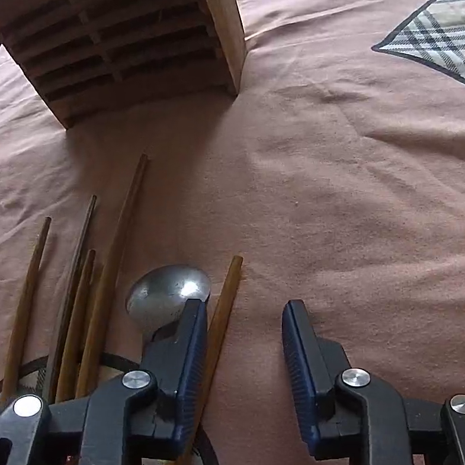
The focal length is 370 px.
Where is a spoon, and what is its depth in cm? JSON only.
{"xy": [156, 300], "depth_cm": 14.0}
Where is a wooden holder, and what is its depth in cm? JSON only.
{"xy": [126, 22], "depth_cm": 17.8}
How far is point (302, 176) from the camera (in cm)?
16.1
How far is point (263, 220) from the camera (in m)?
0.15
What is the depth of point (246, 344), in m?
0.12
